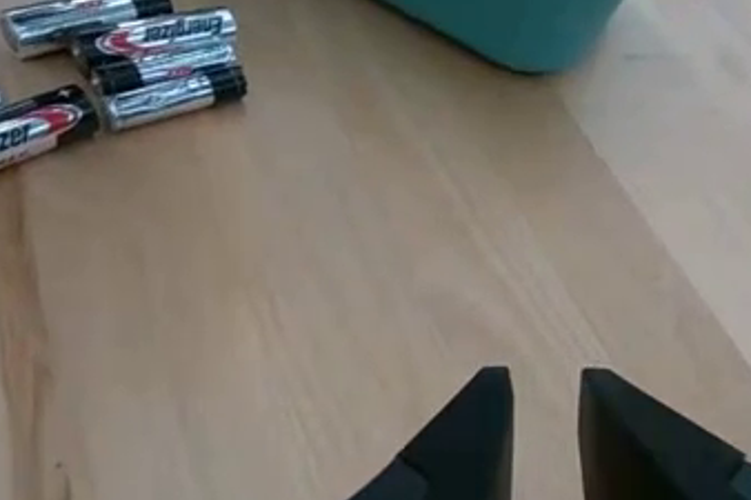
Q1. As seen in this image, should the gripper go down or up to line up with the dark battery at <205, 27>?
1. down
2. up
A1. 2. up

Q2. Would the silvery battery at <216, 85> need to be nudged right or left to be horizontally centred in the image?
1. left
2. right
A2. 2. right

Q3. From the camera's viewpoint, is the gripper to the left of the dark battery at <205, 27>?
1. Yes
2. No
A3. 2. No

